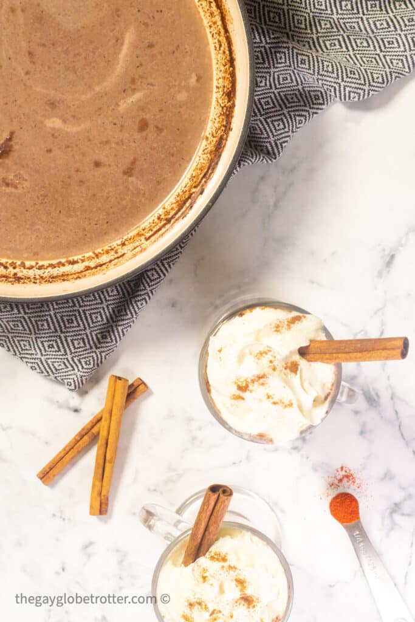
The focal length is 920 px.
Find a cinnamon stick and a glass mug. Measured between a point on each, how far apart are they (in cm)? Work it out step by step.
Cinnamon stick: pixel (103, 438), depth: about 51.9 cm
Glass mug: pixel (233, 311), depth: about 50.7 cm
Gap in the image plane: about 10.2 cm
Depth gap = 51.9 - 50.7 = 1.2 cm
Total distance = sqrt(gap in the image plane^2 + depth gap^2) = sqrt(10.2^2 + 1.2^2) = 10.3 cm
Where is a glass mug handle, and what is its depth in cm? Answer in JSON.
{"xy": [163, 522], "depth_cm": 51.8}
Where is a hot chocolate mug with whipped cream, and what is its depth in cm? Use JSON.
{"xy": [267, 372], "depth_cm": 48.2}
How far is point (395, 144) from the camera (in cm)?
51.5
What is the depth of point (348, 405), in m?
0.534
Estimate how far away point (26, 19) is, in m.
0.458
